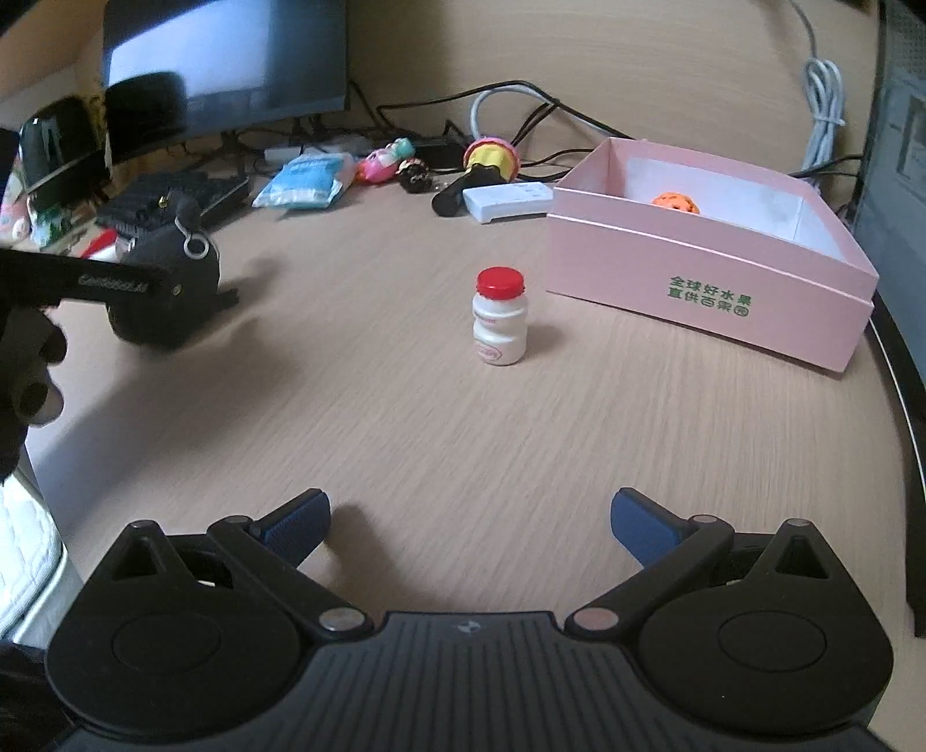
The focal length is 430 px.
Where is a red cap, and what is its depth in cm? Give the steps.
Position in the image: (496, 283)
Opposite edges: (476, 283), (524, 283)
Apparent size = 524 - 476 = 48 px
Real size ≈ 2.1 cm
Distance = focal length · real size / apparent size = 430 · 2.1 / 48 = 18.8 cm
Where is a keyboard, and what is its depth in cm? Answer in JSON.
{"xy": [136, 212], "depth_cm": 40.3}
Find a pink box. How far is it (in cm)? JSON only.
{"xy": [767, 270], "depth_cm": 18.1}
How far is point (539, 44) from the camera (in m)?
0.36
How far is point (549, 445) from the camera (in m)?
0.18
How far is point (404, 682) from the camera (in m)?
0.04
